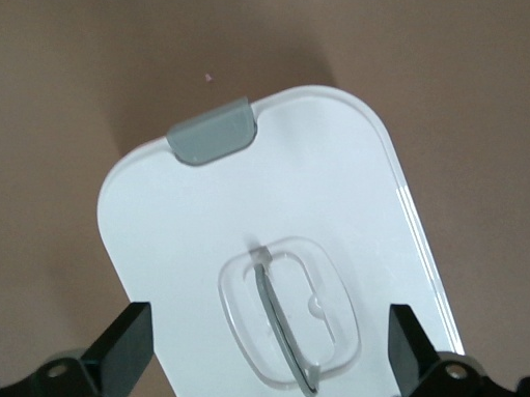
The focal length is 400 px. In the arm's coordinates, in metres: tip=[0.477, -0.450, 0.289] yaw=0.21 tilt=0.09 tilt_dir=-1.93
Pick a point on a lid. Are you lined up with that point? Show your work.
Lid: at (266, 230)
Where the gripper would land: (291, 226)
Gap right in the image: about -0.019 m
Gap up in the image: about -0.003 m
Image right, in the arm's axes = (cos(yaw), sin(yaw)) = (cos(0.21), sin(0.21)) = (0.978, 0.208)
Image up, in the arm's axes = (-sin(yaw), cos(yaw)) = (-0.208, 0.978)
Move = gap right * image right + gap up * image up = -0.019 * (0.978, 0.208) + (-0.003) * (-0.208, 0.978) = (-0.018, -0.007) m
Goal = tip + move = (0.477, -0.450) + (-0.018, -0.007) = (0.459, -0.457) m
Length of the move = sqrt((-0.018)^2 + (-0.007)^2) = 0.019 m
Lined up (within 0.02 m)? 0.019 < 0.02, so yes
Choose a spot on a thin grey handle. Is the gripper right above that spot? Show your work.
Thin grey handle: at (307, 373)
Where the gripper would land: (291, 226)
Gap right in the image: about 0.010 m
Gap up in the image: about -0.119 m
Image right, in the arm's axes = (cos(yaw), sin(yaw)) = (cos(0.21), sin(0.21)) = (0.978, 0.208)
Image up, in the arm's axes = (-sin(yaw), cos(yaw)) = (-0.208, 0.978)
Move = gap right * image right + gap up * image up = 0.010 * (0.978, 0.208) + (-0.119) * (-0.208, 0.978) = (0.035, -0.114) m
Goal = tip + move = (0.477, -0.450) + (0.035, -0.114) = (0.512, -0.564) m
Length of the move = sqrt(0.035^2 + (-0.114)^2) = 0.119 m
Lined up (within 0.02 m)? 0.119 >= 0.02, so no
